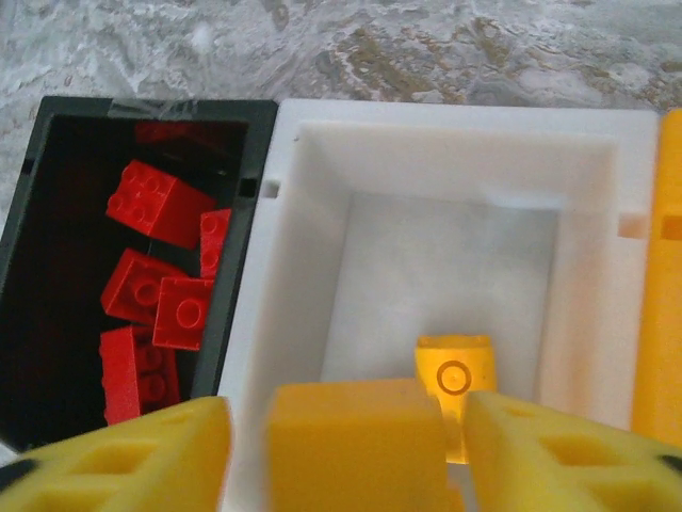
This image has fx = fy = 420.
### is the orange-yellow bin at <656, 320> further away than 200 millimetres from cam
no

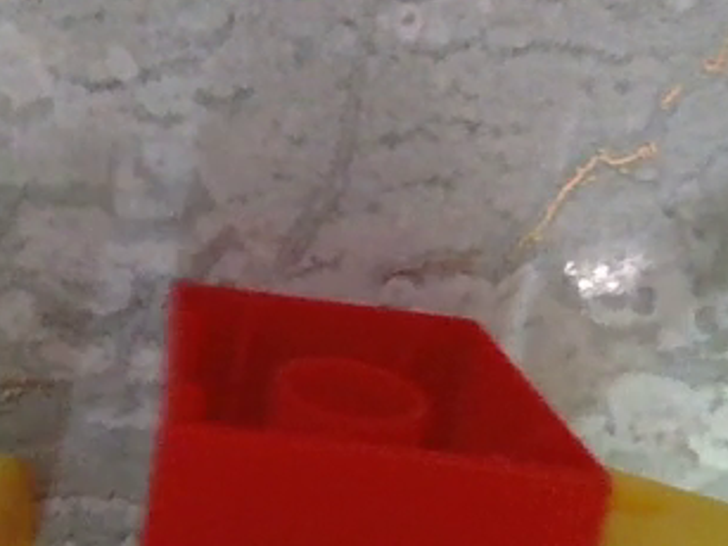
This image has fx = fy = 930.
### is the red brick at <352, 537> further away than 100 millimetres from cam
no

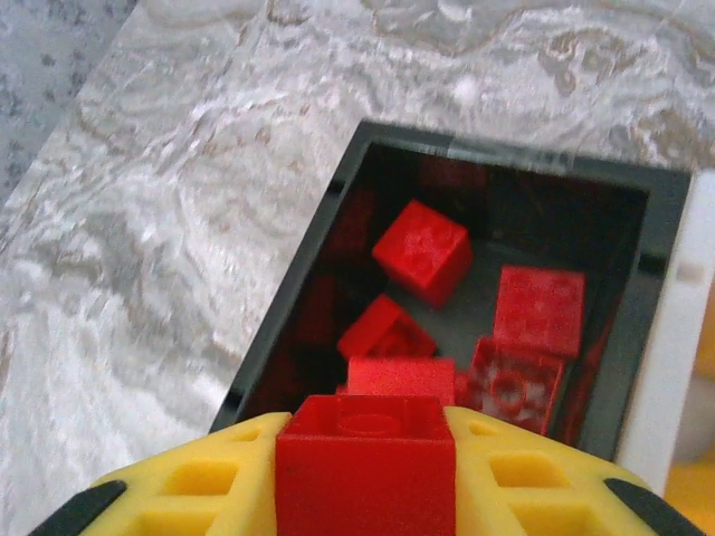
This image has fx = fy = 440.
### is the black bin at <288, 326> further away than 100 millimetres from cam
yes

